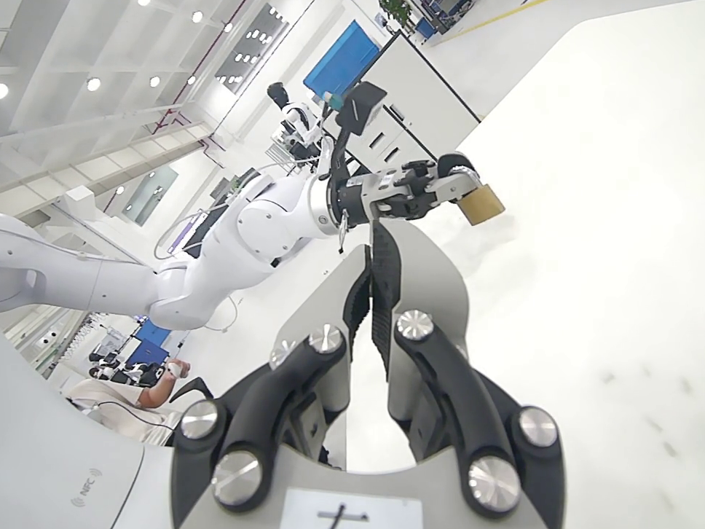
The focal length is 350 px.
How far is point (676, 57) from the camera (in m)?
0.314
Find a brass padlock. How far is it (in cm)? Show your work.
Pixel: (482, 205)
Opposite edges: (465, 215), (496, 196)
Span in the image = √((496 − 465)² + (215 − 196)²) = 36 px
Physical span ≈ 3.8 cm
Depth = focal length × physical span ÷ span in the image = 350 × 3.8 ÷ 36 = 36.9 cm
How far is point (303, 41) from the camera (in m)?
5.757
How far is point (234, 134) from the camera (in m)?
5.887
